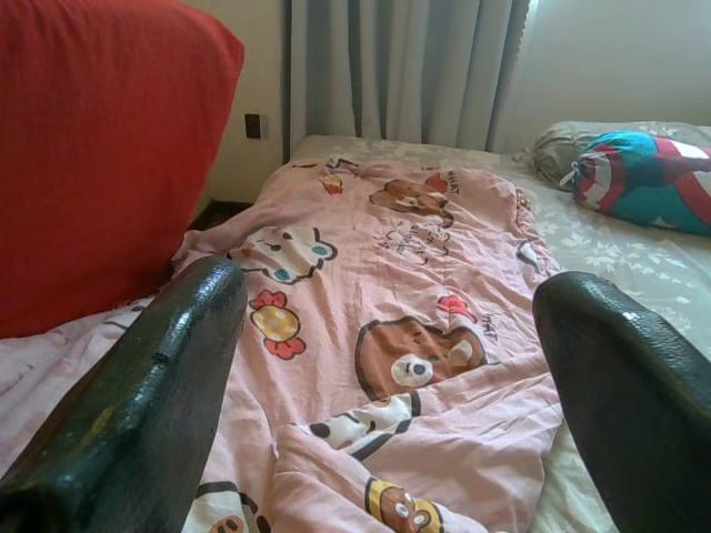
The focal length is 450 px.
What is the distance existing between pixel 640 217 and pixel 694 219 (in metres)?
0.104

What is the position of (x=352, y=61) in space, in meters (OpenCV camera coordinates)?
(-0.001, -0.624, 1.347)

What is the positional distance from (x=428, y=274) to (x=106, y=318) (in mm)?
492

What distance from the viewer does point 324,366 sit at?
567 millimetres

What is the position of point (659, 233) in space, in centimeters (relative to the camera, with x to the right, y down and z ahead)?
(70.4, -7.4, 100.4)

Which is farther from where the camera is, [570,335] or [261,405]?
[261,405]

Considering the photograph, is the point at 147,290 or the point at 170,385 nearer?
the point at 170,385

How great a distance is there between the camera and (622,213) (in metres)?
1.045

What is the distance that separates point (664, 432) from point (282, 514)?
37.1cm

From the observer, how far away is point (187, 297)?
0.079m

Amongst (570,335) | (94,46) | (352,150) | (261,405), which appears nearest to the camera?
(570,335)

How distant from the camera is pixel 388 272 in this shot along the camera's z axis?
75.7cm

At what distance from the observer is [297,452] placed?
0.408m

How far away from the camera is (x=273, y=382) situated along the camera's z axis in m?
0.531

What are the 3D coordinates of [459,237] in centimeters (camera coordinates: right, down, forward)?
(21.2, -5.8, 88.8)

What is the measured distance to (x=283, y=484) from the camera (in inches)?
15.28

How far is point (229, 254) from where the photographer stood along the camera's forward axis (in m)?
0.802

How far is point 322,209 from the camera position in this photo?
0.933 metres

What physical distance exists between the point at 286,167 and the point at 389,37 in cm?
51.9

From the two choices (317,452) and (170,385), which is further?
(317,452)

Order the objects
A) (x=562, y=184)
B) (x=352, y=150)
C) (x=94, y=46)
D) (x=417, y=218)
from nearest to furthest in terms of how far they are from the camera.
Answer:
1. (x=94, y=46)
2. (x=417, y=218)
3. (x=562, y=184)
4. (x=352, y=150)

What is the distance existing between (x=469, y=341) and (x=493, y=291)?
15.7cm

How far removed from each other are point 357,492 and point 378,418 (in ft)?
0.368
